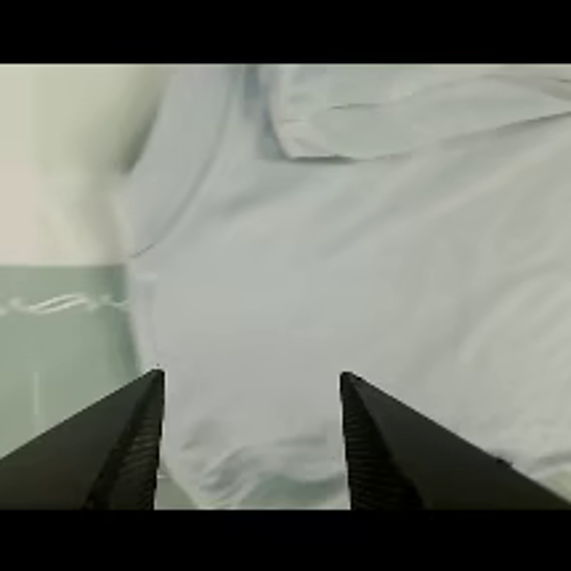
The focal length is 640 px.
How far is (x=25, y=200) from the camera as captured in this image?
0.226 metres

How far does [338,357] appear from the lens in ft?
1.091

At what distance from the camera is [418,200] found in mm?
292

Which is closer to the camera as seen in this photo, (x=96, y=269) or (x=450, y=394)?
(x=96, y=269)

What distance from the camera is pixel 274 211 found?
0.268 m

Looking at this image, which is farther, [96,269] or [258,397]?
[258,397]

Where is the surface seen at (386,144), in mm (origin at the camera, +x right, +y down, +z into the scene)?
(42, -59, 268)

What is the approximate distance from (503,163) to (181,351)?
17.1 cm

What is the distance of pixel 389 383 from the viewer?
1.179ft

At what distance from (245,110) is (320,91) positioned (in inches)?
1.17

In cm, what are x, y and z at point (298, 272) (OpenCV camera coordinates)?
(0.6, -0.6, 29.1)

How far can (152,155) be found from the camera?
0.234m

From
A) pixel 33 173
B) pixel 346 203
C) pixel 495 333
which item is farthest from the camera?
pixel 495 333

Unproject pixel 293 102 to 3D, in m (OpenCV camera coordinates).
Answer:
(0.003, -0.069, 0.242)

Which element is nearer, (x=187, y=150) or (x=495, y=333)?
(x=187, y=150)

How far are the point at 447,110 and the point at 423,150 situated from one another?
19 millimetres

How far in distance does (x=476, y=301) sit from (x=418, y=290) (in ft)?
0.137

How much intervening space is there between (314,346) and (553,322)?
0.515 feet

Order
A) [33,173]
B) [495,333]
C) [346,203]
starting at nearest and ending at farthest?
[33,173] < [346,203] < [495,333]

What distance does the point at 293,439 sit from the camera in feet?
1.168

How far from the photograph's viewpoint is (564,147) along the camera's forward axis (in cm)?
30.6

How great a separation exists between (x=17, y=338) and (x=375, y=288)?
165mm

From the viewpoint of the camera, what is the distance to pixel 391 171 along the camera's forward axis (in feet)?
0.911
